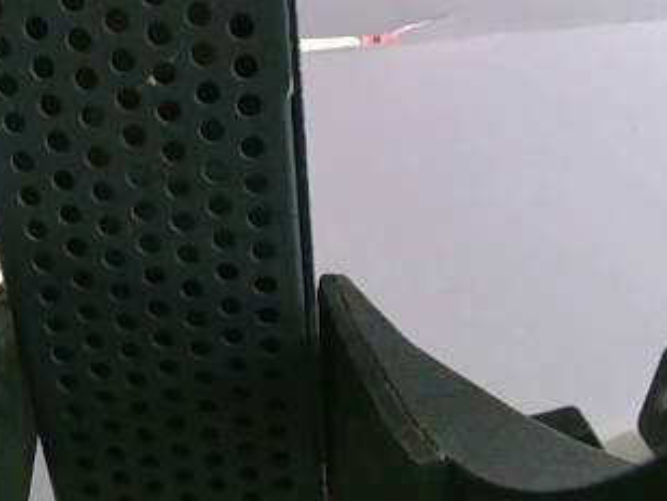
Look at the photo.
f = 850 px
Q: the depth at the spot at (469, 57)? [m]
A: 0.938
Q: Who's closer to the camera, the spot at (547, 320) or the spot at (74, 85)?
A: spot at (74, 85)
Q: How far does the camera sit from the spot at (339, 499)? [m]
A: 0.113
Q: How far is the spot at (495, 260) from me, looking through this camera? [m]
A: 0.879
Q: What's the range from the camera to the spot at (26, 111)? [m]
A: 0.102
